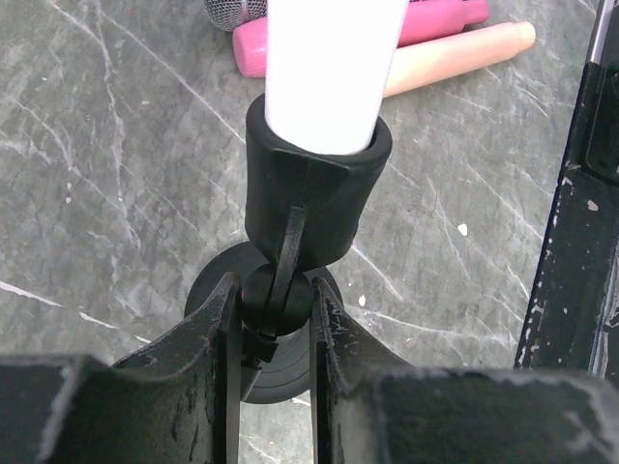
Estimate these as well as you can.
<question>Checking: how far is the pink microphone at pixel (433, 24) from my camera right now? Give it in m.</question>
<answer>0.356</answer>
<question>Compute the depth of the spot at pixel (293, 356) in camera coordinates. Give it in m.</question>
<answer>0.287</answer>
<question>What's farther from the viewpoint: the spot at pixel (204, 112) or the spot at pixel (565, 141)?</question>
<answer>spot at pixel (565, 141)</answer>
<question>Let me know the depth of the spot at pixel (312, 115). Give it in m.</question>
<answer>0.097</answer>
